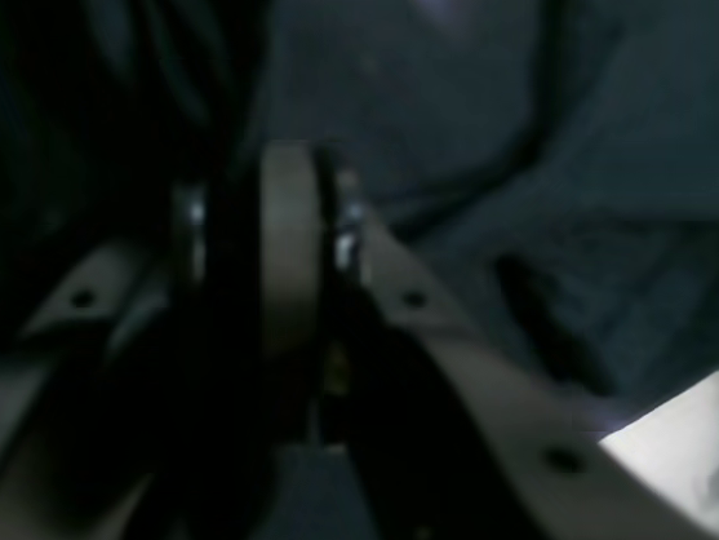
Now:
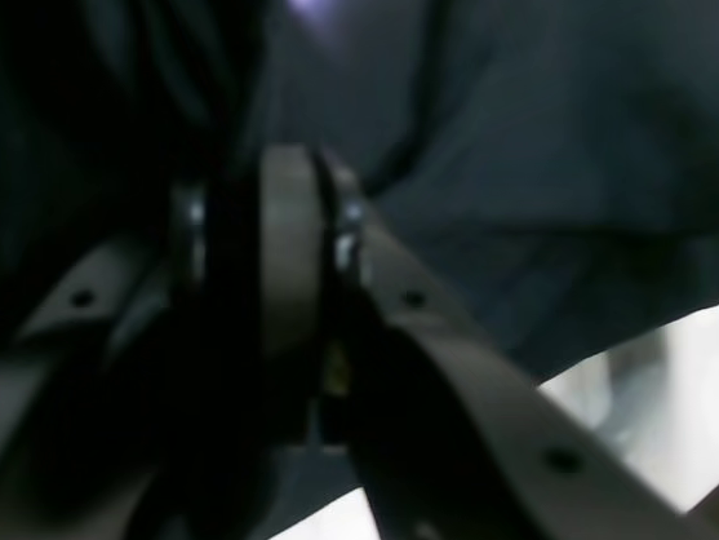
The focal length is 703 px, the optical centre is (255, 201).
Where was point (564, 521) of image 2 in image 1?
on the gripper
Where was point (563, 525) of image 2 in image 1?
on the gripper
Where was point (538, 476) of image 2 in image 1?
on the gripper
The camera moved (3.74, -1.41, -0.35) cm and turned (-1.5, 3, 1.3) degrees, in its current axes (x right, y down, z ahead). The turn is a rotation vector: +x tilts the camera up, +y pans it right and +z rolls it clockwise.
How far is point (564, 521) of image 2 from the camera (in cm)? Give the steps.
Same point in image 1: it moves with the camera, so can't triangulate
Estimated depth ≈ 5.4 cm
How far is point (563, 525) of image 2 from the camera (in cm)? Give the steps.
Same point in image 1: it moves with the camera, so can't triangulate
Estimated depth ≈ 5.4 cm
